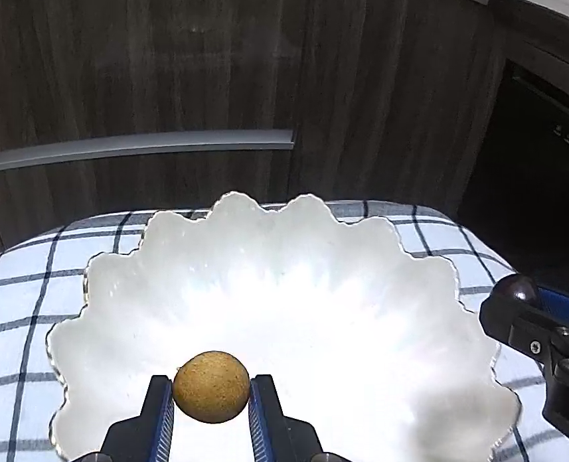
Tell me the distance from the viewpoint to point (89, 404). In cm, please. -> 18.7
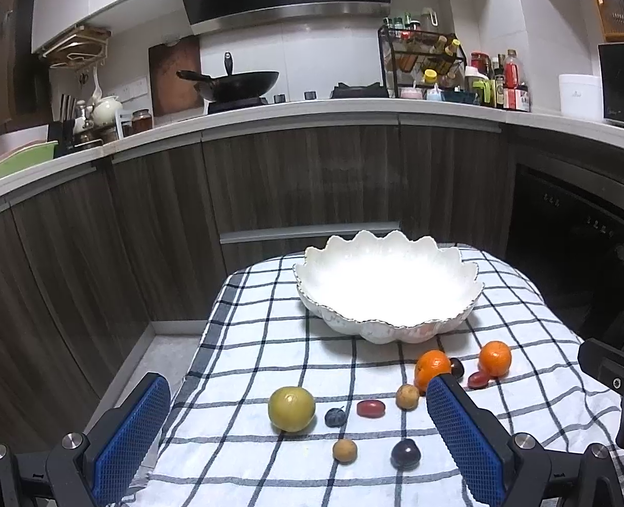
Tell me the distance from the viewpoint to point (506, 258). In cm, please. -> 93.5
